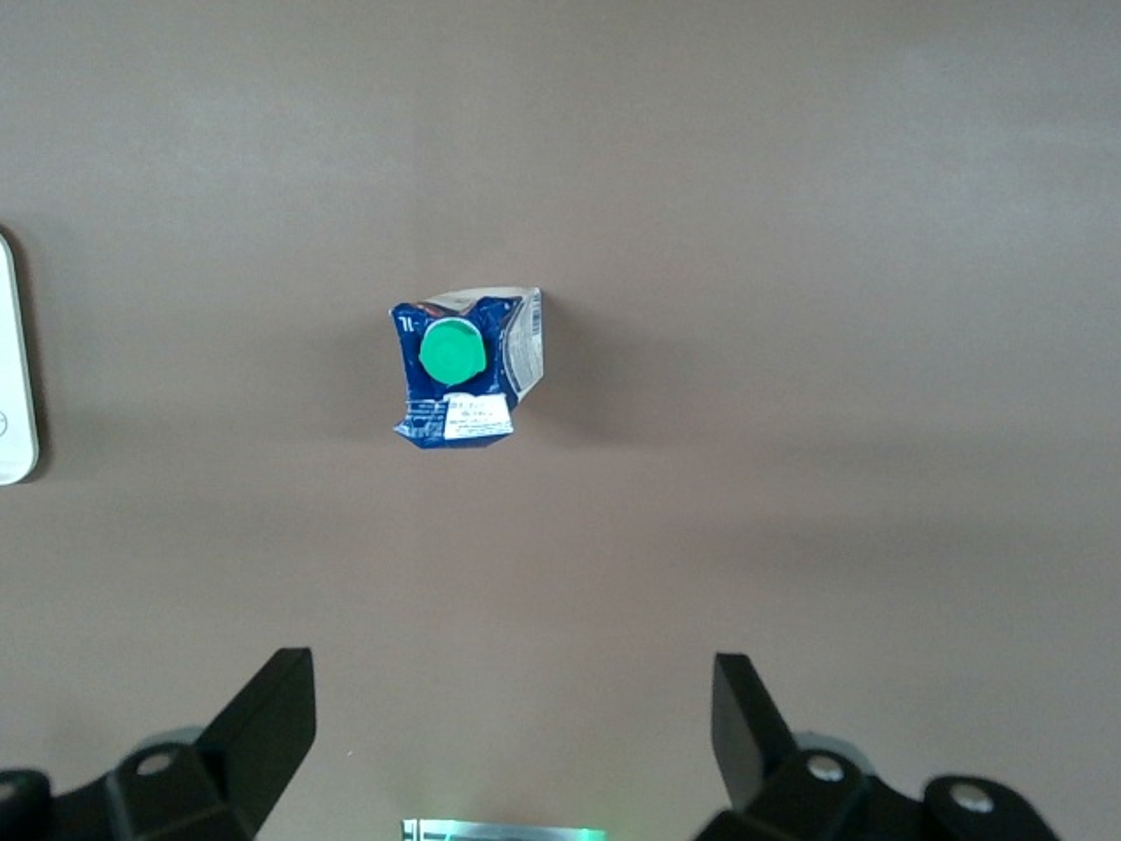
* **the green cap range from camera:** 344 mm.
* **the green cap span across:** 33 mm.
